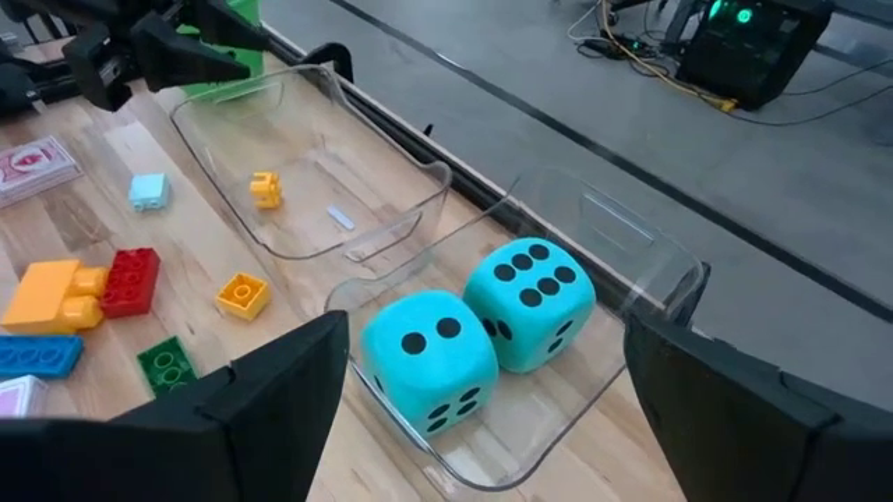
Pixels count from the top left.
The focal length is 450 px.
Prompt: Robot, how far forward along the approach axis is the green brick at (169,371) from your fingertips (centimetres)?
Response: Estimated 19.9 centimetres.

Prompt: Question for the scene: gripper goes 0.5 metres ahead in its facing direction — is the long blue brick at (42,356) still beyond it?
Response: no

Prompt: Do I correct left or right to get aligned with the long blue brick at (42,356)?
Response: Left.

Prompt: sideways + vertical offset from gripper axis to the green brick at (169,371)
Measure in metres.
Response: To center the green brick at (169,371) on the tool axis, the gripper moves 0.227 metres to the left and 0.154 metres down.

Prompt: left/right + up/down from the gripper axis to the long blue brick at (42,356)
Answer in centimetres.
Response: The in-plane displacement from the gripper axis to the long blue brick at (42,356) amounts to 33.4 centimetres to the left and 14.8 centimetres down.

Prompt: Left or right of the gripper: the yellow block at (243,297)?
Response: I'd say left.

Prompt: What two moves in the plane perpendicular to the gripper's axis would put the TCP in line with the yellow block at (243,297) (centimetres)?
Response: The sideways and vertical offset from the gripper's axis to the yellow block at (243,297) is 19.2 centimetres to the left and 12.3 centimetres down.

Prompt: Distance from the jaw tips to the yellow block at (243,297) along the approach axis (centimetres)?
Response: 26.5 centimetres forward.

